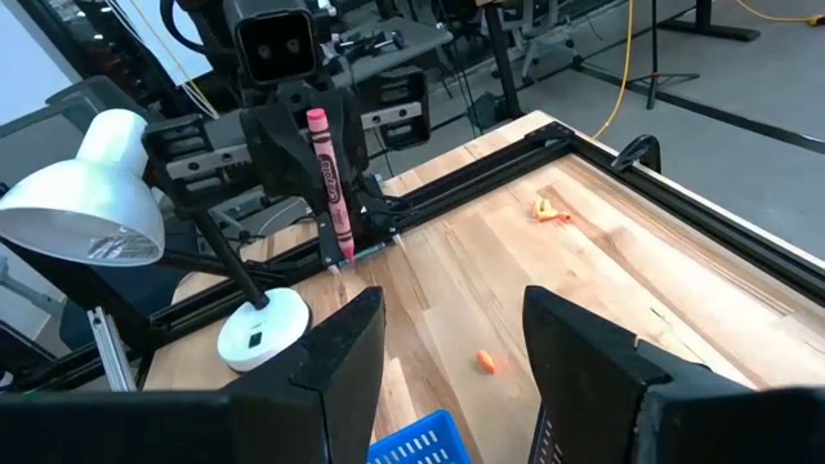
distance from fingertips to the blue basket at <426, 444> (centimeters) = 28.6
the pink crayon at <316, 115> depth (from camera) (centimeters) = 19.6
fingertip aim correction toward the pink crayon at <316, 115> (centimeters; count right and down as positive) = [-6.0, -3.8]
